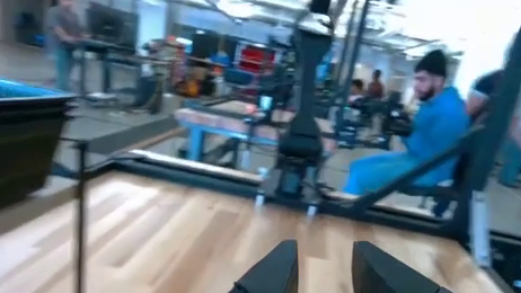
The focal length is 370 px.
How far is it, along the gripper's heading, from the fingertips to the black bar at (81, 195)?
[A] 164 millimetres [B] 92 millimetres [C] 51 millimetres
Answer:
[A] 164 millimetres
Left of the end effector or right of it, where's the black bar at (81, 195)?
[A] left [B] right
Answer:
[A] left
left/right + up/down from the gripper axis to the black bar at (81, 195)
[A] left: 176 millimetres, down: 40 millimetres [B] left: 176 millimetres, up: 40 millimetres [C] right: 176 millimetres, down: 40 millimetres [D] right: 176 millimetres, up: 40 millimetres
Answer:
[A] left: 176 millimetres, down: 40 millimetres
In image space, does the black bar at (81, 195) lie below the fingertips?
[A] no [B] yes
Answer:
[A] no
